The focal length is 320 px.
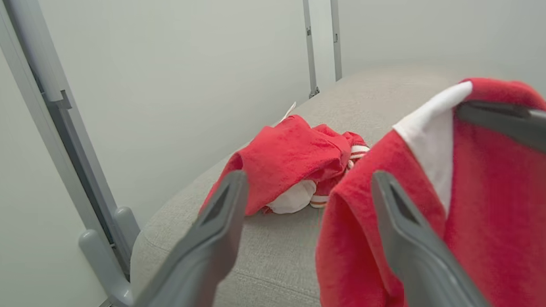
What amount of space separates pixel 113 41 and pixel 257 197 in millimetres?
520

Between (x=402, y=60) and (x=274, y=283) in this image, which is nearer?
(x=274, y=283)

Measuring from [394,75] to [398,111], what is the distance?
13.09 inches

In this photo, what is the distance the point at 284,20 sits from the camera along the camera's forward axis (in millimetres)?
1233

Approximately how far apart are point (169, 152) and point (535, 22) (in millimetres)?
1164

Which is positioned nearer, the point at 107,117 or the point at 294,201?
the point at 294,201

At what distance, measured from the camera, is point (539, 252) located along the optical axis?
0.128m

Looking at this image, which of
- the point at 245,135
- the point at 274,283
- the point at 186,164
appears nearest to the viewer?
the point at 274,283

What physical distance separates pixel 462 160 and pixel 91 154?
0.684 meters

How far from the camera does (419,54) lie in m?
1.171

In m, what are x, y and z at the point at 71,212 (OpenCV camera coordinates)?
(-0.371, 0.111, 0.642)

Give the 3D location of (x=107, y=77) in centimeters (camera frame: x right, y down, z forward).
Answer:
(-32.3, -15.1, 67.9)

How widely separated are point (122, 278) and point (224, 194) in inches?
29.63

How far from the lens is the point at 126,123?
28.51 inches

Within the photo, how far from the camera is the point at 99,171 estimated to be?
684 mm

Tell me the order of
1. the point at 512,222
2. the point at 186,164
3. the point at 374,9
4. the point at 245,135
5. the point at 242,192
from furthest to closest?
the point at 374,9 → the point at 245,135 → the point at 186,164 → the point at 512,222 → the point at 242,192

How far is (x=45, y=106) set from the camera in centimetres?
59.5

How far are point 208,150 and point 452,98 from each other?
0.859 meters

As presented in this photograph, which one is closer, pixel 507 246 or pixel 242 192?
pixel 242 192

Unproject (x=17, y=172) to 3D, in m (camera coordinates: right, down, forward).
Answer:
(-0.409, 0.031, 0.563)

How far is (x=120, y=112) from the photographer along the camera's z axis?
712 millimetres

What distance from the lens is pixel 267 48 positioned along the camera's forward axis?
3.796ft

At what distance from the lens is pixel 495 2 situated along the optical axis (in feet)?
3.111
